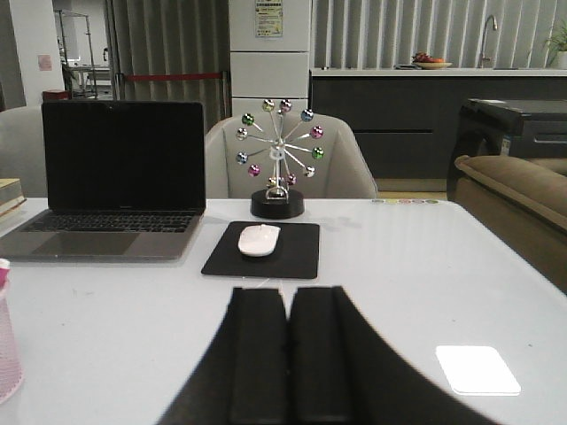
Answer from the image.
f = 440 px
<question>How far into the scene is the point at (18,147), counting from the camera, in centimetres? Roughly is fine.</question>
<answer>Around 119 cm.</answer>
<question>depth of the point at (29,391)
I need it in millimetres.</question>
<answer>Maybe 398 mm.</answer>
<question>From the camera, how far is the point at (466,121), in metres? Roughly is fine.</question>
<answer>Somewhere near 2.17 m.</answer>
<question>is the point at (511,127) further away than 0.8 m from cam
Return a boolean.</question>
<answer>True</answer>
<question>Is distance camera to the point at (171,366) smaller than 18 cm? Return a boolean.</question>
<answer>False</answer>
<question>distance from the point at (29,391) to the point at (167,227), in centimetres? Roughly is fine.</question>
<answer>Around 38 cm, point to point.</answer>
